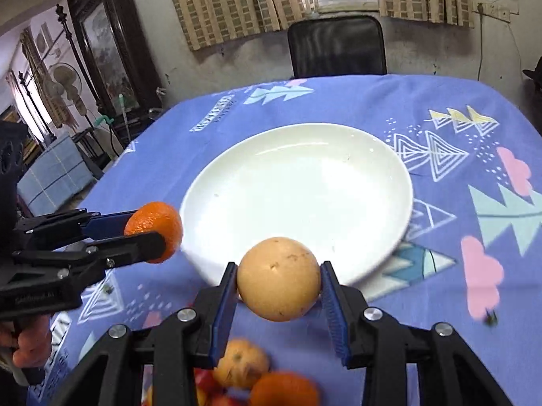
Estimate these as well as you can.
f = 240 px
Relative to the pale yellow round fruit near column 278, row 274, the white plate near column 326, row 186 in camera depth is farther.
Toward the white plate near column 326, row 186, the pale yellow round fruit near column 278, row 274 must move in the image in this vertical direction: up.
